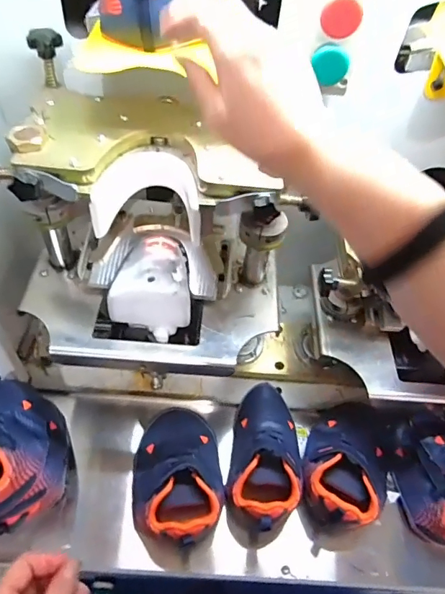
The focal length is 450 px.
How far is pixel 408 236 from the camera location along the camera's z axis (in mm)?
283

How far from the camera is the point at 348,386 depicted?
2.318ft

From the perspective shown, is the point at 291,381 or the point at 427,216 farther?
the point at 291,381

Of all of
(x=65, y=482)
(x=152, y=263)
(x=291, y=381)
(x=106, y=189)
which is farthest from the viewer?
(x=291, y=381)

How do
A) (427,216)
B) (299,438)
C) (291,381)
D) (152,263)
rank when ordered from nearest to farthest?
(427,216) < (152,263) < (299,438) < (291,381)

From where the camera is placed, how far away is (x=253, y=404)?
64.2 centimetres

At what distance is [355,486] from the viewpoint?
560 mm

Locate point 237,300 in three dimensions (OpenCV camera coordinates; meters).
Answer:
(0.019, 0.005, 0.564)

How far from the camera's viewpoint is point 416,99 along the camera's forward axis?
1.841 ft

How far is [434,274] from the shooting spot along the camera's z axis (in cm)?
28.4

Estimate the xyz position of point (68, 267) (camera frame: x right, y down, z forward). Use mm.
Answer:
(-198, -38, 574)

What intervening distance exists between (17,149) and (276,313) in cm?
33.7

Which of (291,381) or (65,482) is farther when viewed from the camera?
(291,381)

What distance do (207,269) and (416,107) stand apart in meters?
0.337

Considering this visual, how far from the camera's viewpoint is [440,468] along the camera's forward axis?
561mm

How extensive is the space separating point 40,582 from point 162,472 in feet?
0.637

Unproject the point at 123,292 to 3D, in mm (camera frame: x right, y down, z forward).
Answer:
(-113, -5, 509)

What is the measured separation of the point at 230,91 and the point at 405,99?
1.201ft

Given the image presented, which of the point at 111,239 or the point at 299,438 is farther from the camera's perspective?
the point at 299,438

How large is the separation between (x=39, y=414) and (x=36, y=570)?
21.2 centimetres

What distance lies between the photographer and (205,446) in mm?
610

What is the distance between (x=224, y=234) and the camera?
581 mm

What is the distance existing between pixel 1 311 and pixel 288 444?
423mm
